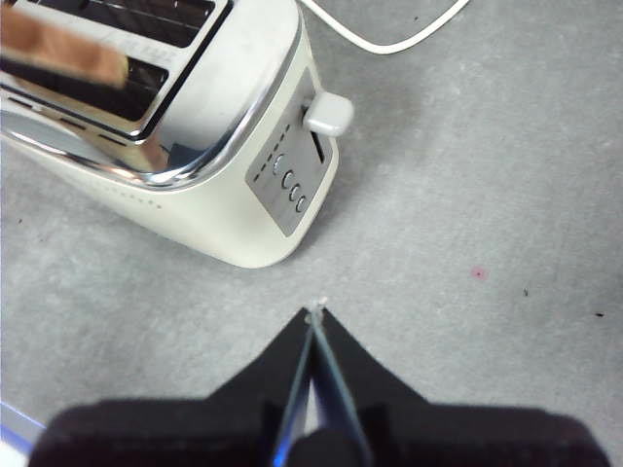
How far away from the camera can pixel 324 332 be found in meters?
0.111

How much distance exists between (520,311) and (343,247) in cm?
15.2

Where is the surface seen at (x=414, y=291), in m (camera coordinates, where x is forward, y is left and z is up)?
(0.367, -0.079, -0.050)

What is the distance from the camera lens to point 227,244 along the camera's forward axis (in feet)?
1.063

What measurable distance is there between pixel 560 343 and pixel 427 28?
32.5 cm

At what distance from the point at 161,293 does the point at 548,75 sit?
1.359 ft

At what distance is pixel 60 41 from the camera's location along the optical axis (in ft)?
0.935

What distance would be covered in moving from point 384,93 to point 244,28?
215mm

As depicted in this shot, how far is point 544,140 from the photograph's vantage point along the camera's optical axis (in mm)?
392

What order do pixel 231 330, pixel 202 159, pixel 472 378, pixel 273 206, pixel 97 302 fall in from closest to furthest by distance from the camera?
pixel 202 159, pixel 273 206, pixel 472 378, pixel 231 330, pixel 97 302

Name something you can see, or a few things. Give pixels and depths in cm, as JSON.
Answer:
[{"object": "button", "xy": [328, 115], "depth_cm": 27.9}]

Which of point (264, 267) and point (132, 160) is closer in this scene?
point (132, 160)

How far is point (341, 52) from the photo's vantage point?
0.465 meters

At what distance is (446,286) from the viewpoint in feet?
1.193

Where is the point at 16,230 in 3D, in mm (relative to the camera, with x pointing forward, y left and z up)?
(461, 317, 2)

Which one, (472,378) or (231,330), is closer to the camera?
(472,378)

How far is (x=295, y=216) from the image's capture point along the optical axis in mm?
344

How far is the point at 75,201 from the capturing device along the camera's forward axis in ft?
1.507
